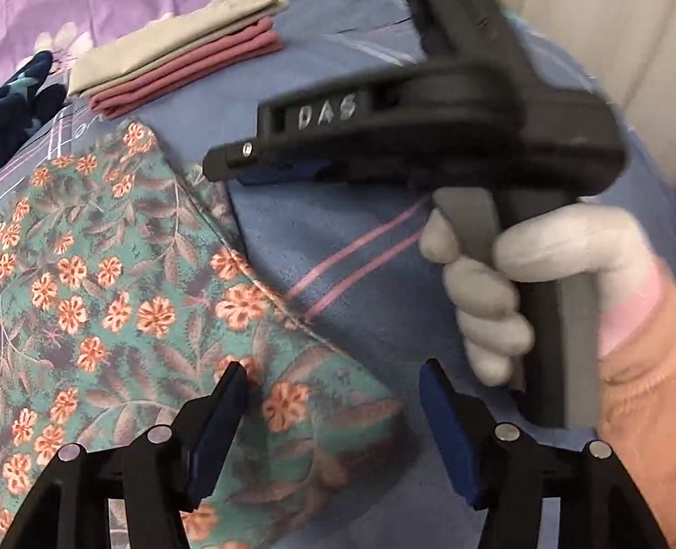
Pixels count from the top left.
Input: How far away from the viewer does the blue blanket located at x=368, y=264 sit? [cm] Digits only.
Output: 16.0
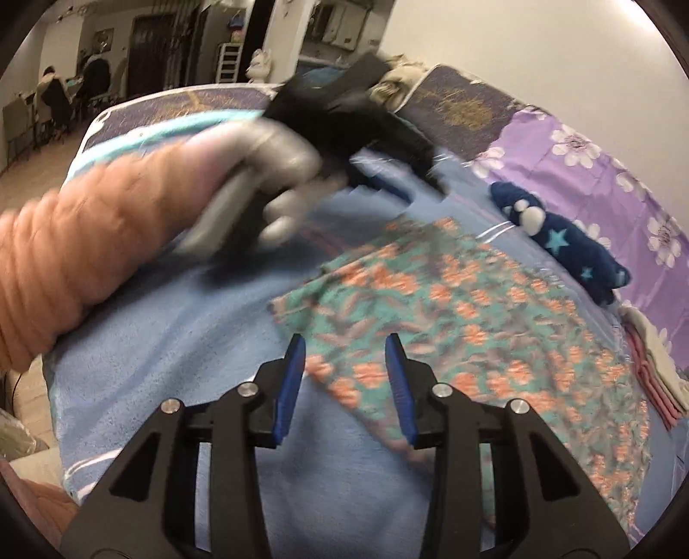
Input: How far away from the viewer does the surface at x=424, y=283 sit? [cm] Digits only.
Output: 19.4
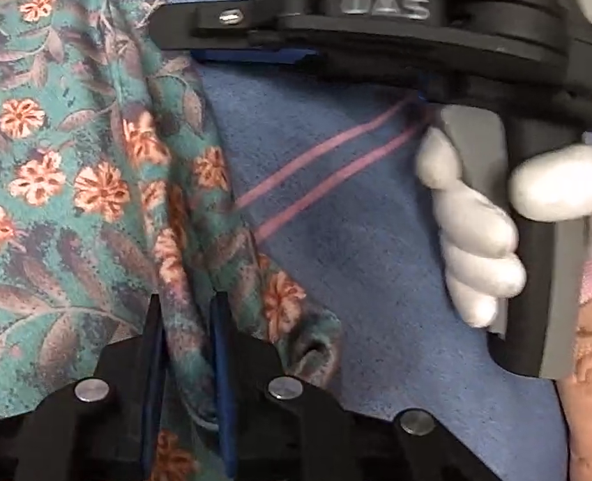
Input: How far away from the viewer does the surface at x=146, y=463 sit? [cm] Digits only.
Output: 6.6
